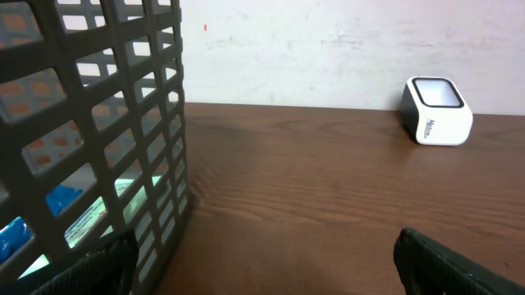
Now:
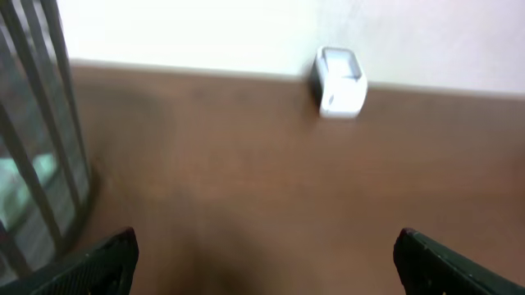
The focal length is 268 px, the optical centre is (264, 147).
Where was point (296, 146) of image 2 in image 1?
[390, 179]
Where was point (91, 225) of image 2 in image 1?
[184, 245]
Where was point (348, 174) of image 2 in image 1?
[459, 213]
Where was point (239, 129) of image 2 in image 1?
[324, 161]
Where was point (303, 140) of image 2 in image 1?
[398, 173]
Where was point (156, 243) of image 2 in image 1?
[243, 270]
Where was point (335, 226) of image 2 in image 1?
hidden
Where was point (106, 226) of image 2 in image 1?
[197, 247]
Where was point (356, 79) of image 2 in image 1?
[457, 107]
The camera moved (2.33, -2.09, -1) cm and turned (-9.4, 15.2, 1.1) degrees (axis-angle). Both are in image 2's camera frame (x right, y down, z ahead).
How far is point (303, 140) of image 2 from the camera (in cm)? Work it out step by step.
Match in image 1: (398, 173)
Lens distortion: small
Without the rotation = (398, 173) rotated by (9.4, -15.2, -1.1) degrees = (318, 127)
Parallax in x = 318 - 303 = 15 px
Pixels from centre = 318 - 264 = 54 px
Depth = (focal length * move right - pixels from centre * move ahead) / parallax = (268 * 2.33 - 54 * (-1)) / 15 = (624.44 - (-54)) / 15 = 678.44 / 15 = 45.2 cm
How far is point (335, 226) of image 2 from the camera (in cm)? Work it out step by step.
Match in image 1: hidden, so can't triangulate
Depth ~ 32.7 cm
